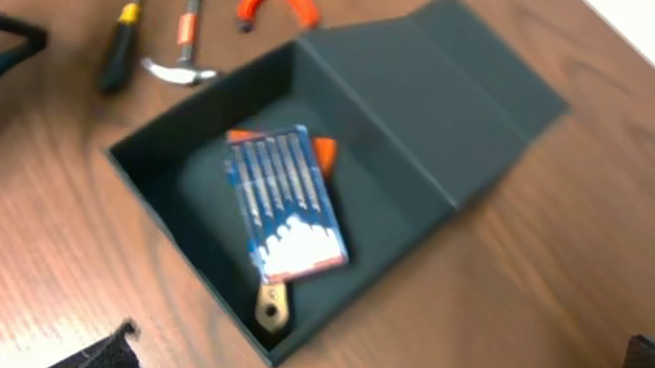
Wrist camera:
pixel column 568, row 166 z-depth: 51.1 cm
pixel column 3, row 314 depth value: 40.4 cm
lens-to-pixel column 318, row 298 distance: 42.8 cm
